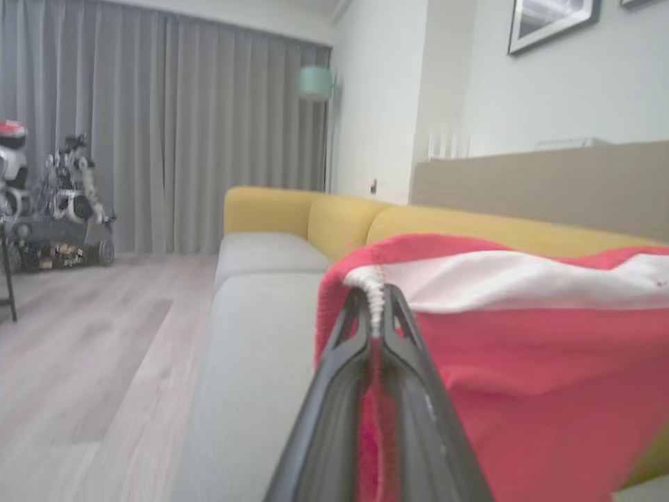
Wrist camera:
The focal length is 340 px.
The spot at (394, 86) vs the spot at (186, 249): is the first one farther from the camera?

No.

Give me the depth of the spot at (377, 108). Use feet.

7.3 feet.

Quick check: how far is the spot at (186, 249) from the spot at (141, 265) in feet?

1.9 feet.

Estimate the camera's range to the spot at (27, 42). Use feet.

9.3 feet.

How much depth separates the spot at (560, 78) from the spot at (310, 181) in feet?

7.9 feet.

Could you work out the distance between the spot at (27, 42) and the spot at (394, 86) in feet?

9.7 feet.

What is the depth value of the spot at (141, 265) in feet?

9.3 feet.

